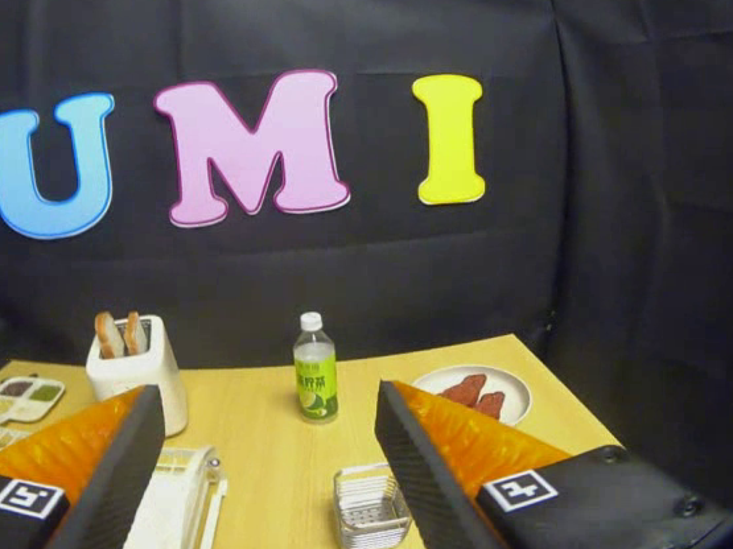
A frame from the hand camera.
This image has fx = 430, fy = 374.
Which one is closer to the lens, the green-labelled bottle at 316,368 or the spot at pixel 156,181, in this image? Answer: green-labelled bottle at 316,368
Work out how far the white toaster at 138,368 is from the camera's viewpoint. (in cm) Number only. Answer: 51.1
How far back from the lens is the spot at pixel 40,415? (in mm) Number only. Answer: 538
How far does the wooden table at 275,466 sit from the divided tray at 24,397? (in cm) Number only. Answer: 47.8
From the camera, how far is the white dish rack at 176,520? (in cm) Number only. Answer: 35.8
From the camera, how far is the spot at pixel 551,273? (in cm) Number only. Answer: 101.2
